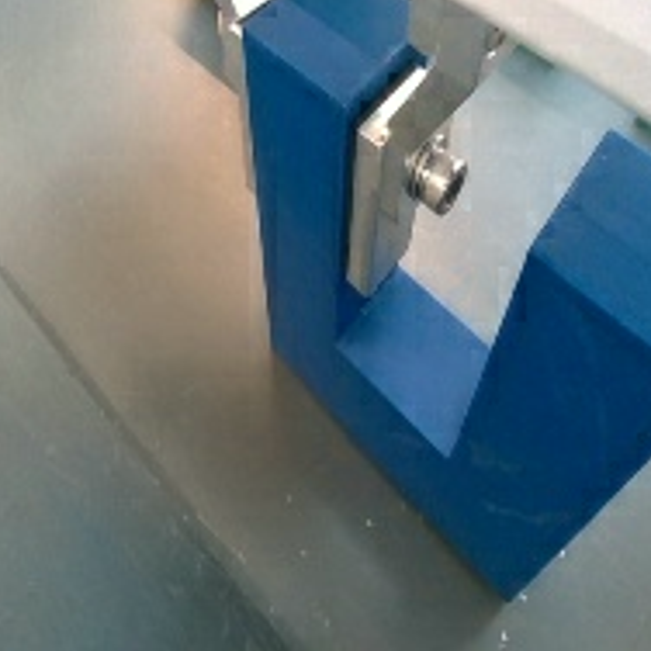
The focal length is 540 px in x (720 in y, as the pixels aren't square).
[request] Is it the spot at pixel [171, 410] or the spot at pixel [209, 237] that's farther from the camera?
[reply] Comparing the spot at pixel [171, 410] with the spot at pixel [209, 237], the object at greater depth is the spot at pixel [209, 237].
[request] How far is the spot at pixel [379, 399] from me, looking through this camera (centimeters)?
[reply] From the viewpoint of this photo, the spot at pixel [379, 399] is 15.9 centimetres away.
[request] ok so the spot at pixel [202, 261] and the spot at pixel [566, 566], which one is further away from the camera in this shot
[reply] Of the spot at pixel [202, 261] and the spot at pixel [566, 566], the one sitting further away is the spot at pixel [202, 261].
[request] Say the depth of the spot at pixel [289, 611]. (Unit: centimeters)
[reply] In this image, the depth of the spot at pixel [289, 611] is roughly 16.4 centimetres.
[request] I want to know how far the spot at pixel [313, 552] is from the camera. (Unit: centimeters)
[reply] The range from the camera to the spot at pixel [313, 552] is 17.1 centimetres.
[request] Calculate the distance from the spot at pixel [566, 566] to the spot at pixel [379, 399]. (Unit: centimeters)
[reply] distance from the spot at pixel [566, 566] to the spot at pixel [379, 399] is roughly 7.4 centimetres
